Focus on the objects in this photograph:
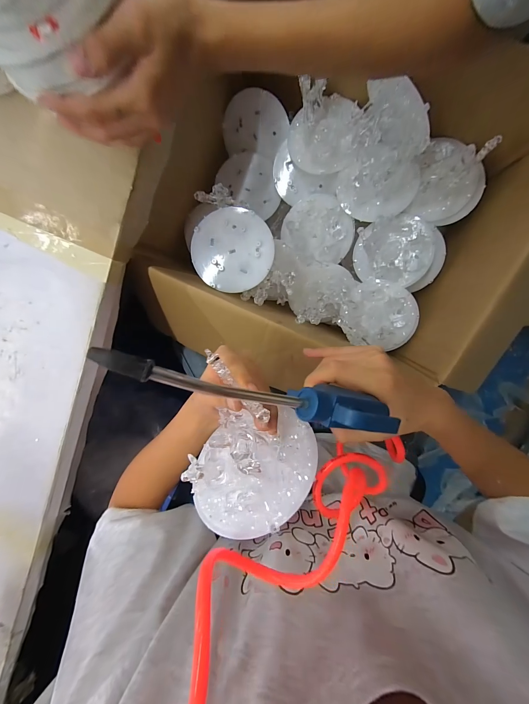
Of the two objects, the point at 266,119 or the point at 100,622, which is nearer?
the point at 100,622

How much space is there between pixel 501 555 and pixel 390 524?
102 millimetres

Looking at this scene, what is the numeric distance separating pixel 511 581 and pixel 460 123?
1.885 feet

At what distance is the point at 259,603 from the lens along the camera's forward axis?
0.746 feet

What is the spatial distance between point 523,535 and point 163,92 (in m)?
0.512

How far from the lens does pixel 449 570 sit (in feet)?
0.761

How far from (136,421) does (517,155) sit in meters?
0.927

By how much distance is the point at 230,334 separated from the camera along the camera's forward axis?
0.432 metres

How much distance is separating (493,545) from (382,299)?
14.47 inches

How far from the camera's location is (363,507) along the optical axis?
1.060 ft

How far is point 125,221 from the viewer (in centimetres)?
33.0

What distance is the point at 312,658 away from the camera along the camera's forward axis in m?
0.194

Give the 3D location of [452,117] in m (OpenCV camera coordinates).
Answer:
(0.276, -0.345, 0.397)

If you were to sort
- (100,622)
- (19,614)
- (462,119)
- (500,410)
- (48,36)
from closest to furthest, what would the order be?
1. (48,36)
2. (100,622)
3. (462,119)
4. (19,614)
5. (500,410)

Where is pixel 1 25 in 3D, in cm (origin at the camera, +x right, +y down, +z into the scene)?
(-17.9, -22.3, 18.4)

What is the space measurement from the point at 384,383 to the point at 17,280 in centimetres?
45.3

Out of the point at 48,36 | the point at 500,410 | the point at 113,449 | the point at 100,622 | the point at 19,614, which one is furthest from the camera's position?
the point at 500,410

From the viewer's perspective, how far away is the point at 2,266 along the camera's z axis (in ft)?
1.150

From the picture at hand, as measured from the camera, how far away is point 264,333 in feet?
1.324

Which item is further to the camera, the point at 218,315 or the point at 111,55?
the point at 218,315

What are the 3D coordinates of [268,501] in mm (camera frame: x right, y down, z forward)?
(3, 126, 228)

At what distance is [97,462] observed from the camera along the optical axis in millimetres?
641

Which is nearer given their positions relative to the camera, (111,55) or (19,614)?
(111,55)
